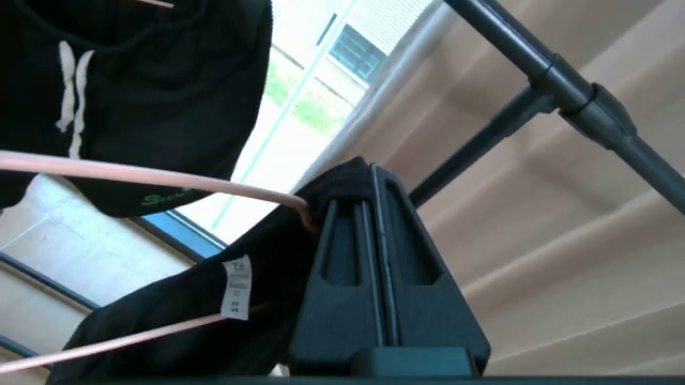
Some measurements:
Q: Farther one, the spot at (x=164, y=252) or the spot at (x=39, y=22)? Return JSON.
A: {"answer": "spot at (x=164, y=252)"}
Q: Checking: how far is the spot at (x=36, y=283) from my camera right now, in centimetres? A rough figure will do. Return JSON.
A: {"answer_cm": 91}
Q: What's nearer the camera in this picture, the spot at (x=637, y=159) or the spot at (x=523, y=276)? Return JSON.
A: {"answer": "spot at (x=637, y=159)"}
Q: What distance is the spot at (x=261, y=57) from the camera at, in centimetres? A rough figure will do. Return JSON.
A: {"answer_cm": 48}
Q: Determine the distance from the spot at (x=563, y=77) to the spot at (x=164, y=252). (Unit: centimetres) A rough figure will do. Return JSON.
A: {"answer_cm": 121}
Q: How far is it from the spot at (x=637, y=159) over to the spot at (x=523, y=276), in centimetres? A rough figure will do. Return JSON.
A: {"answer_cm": 43}
